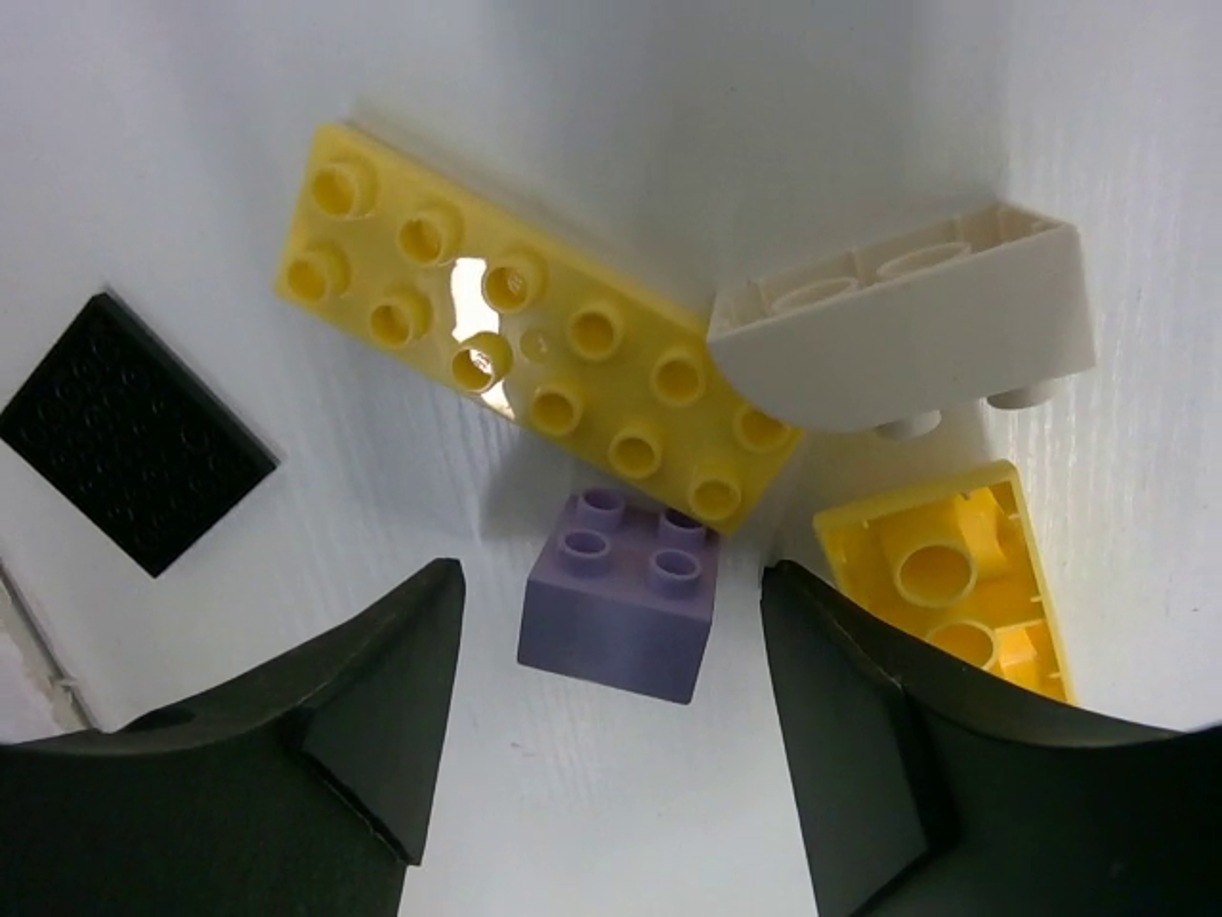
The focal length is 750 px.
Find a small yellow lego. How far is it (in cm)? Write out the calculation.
Location: (409, 262)
Endpoints: (297, 201), (783, 463)
Size in pixels = sqrt((783 - 297)**2 + (463 - 201)**2) = 552 px
Real size ~ 9.4 cm
Distance = focal length * real size / size in pixels = 750 * 9.4 / 552 = 12.8 cm
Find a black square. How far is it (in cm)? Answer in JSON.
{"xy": [111, 419], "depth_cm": 15.6}
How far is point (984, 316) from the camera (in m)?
0.10
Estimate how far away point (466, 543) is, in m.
0.16
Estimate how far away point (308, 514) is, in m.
0.16
